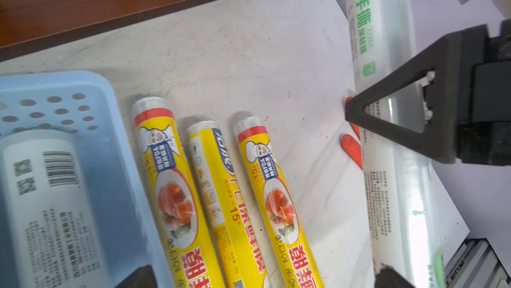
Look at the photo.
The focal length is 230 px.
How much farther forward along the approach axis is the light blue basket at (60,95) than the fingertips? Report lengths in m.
0.107
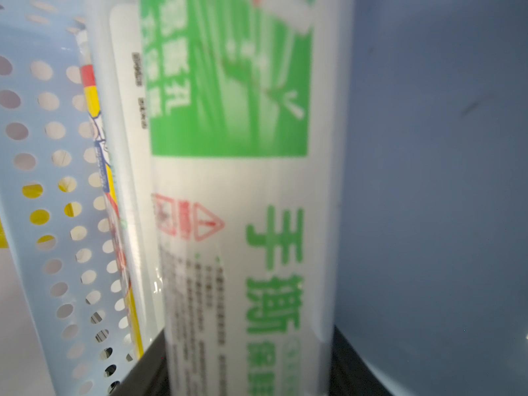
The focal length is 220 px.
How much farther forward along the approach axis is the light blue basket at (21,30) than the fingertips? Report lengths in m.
0.079
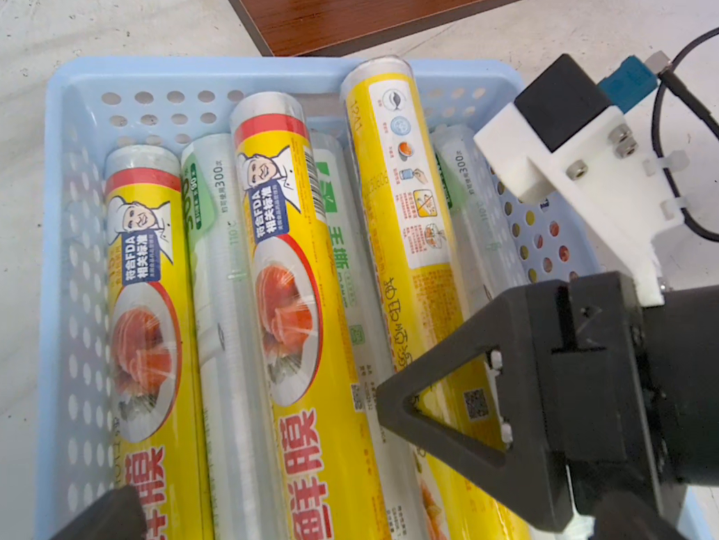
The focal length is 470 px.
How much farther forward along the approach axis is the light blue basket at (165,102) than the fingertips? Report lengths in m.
0.184
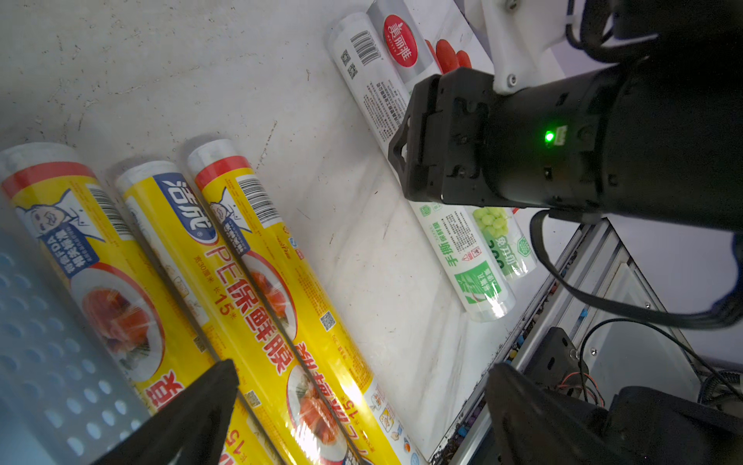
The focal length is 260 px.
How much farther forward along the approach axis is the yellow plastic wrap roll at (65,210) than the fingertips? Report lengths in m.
0.076
